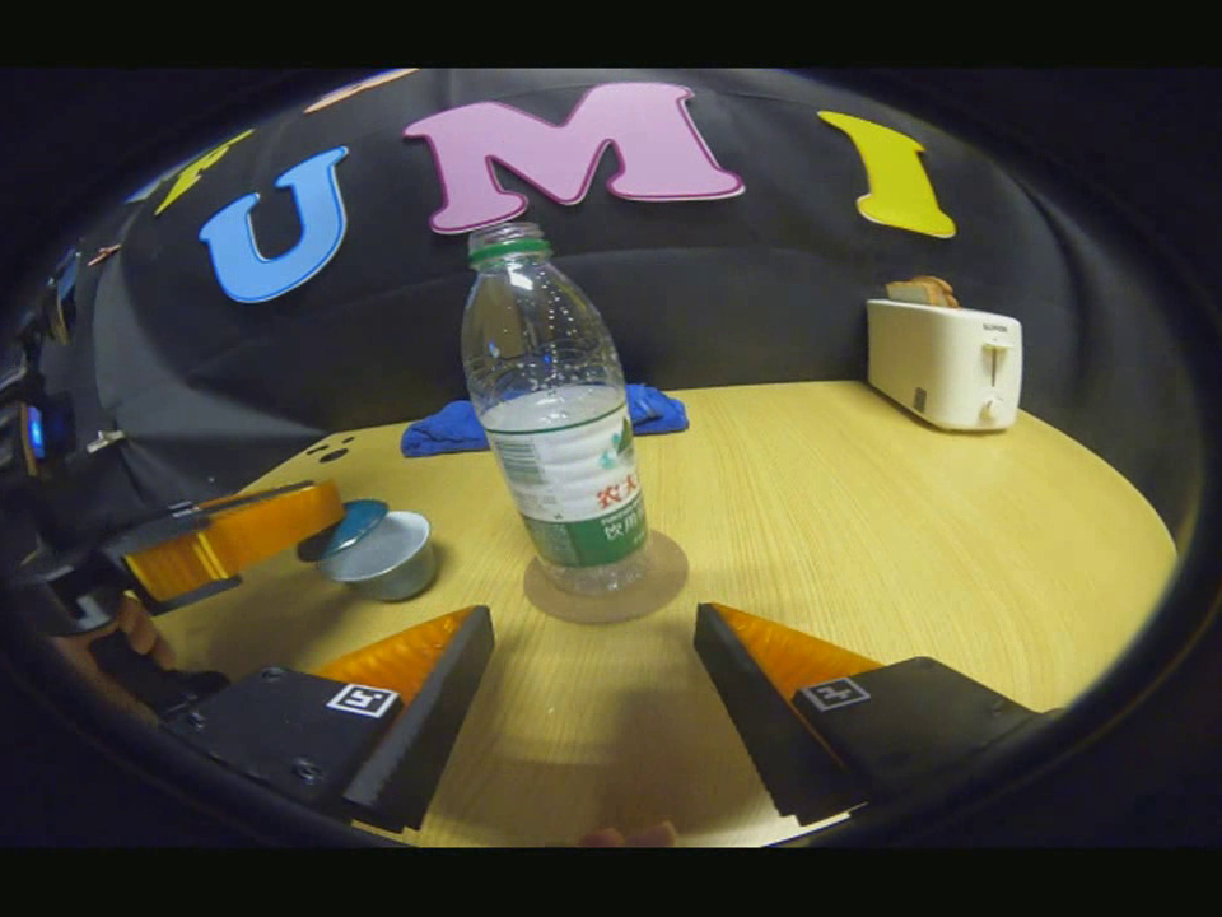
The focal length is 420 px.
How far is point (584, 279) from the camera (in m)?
0.522
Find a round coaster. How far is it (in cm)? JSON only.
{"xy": [603, 609], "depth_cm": 23.5}
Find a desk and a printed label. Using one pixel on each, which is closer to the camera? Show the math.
Desk: at (891, 548), depth ≈ 22.4 cm
Printed label: at (583, 490), depth ≈ 19.2 cm
Comparison: 19.2 < 22.4
Closer to the camera: printed label
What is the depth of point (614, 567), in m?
0.228
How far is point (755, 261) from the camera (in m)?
0.466
